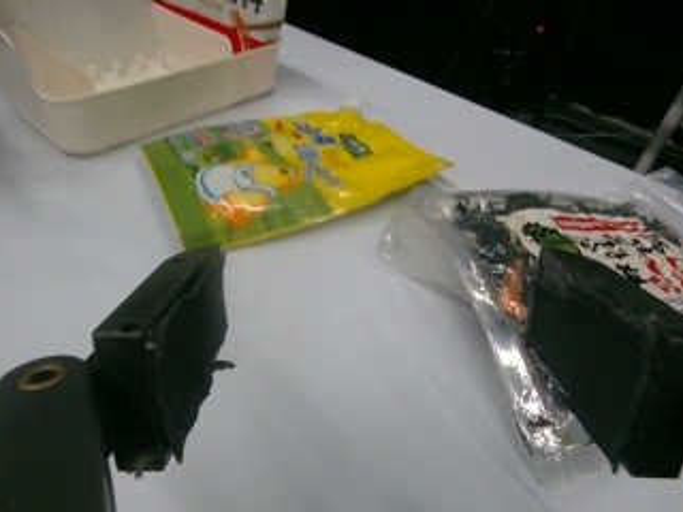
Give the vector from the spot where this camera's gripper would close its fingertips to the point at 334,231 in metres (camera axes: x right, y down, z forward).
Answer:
(-0.011, -0.023, 0.199)

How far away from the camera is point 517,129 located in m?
0.451

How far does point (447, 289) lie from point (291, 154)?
0.504 feet

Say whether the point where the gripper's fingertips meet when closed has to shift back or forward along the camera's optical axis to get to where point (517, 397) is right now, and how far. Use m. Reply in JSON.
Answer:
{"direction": "forward", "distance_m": 0.091}

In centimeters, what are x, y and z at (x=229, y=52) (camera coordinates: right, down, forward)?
(-9.7, -17.6, 39.5)

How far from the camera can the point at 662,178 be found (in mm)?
368

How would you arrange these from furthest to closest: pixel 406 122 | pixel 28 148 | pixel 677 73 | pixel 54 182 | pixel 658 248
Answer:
1. pixel 677 73
2. pixel 406 122
3. pixel 28 148
4. pixel 54 182
5. pixel 658 248

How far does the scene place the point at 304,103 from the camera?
0.454m

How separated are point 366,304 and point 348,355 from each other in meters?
0.037

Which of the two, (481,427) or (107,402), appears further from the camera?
(481,427)

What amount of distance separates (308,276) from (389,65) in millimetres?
1450

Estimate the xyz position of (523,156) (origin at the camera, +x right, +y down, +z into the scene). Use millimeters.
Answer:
(160, -88, 411)

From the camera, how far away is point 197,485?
7.29 inches

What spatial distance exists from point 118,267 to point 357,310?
0.469ft

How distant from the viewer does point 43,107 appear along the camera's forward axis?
1.034 ft

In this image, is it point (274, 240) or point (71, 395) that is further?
point (274, 240)

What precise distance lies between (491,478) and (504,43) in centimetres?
185.6

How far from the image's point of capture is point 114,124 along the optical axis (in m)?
0.350

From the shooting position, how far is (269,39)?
0.419 meters

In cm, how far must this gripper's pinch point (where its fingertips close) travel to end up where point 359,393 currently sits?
12.5

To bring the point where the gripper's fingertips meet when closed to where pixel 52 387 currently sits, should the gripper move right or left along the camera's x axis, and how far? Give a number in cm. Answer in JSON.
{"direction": "left", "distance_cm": 4.6}

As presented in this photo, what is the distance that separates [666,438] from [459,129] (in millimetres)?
408

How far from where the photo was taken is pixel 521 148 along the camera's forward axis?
422 mm

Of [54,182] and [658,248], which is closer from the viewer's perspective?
[658,248]

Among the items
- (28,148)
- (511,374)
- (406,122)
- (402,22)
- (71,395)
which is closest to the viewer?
(71,395)

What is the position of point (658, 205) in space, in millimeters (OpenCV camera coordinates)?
(239, -38, 354)

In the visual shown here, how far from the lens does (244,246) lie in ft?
0.961
